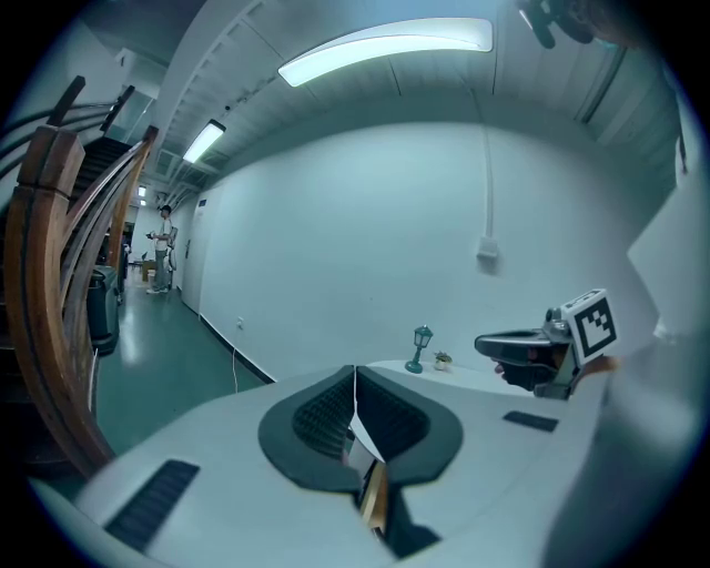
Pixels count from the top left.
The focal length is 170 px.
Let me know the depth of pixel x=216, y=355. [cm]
~139.1 cm

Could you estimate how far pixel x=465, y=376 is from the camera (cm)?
~60.5 cm

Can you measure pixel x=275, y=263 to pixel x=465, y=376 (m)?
~1.411 m

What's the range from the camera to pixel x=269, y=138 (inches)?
~61.5 in

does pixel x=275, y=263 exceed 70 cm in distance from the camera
yes

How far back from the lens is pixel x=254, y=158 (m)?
~1.636 m

